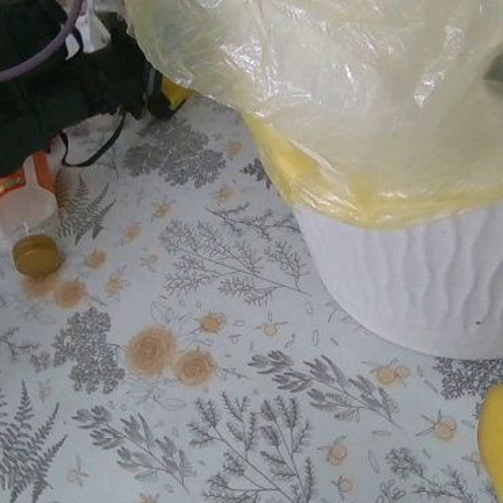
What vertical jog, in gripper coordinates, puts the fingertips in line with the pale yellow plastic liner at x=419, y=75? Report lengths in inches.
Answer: up: 1.7 in
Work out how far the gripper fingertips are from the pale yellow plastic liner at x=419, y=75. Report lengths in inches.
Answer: 4.3 in
